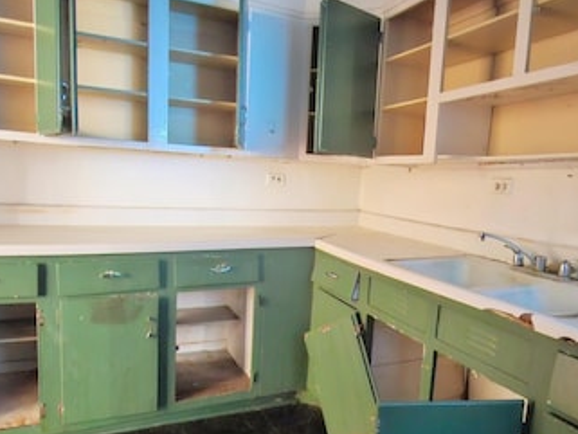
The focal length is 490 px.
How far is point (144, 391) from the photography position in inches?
90.8

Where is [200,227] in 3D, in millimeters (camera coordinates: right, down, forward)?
(-516, 75, 2918)

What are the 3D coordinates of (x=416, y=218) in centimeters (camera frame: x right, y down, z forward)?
(72, 2, 271)

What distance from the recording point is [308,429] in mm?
2432

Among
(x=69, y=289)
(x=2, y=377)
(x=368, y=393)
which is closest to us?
(x=368, y=393)

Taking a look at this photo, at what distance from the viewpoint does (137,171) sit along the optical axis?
283 centimetres

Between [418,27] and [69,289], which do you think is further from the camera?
[418,27]

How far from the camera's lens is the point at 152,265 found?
2.30 m

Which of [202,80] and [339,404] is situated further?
[202,80]

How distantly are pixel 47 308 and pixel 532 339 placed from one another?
1.90 meters

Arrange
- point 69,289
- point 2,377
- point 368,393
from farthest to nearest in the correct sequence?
point 2,377 → point 69,289 → point 368,393

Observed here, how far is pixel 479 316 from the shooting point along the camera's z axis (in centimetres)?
153

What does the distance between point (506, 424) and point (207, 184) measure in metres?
2.11

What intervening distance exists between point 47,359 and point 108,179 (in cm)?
104

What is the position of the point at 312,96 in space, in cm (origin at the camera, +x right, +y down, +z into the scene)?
(15, -71, 297)

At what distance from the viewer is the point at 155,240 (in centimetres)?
233

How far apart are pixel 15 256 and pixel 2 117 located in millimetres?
889

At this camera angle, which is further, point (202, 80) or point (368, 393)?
point (202, 80)

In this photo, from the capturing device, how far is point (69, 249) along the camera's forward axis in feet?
6.94

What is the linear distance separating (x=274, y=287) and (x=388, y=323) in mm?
755

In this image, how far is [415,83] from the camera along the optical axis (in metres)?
2.76

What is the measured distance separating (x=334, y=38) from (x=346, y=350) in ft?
5.30

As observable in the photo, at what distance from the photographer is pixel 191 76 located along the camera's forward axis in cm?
292
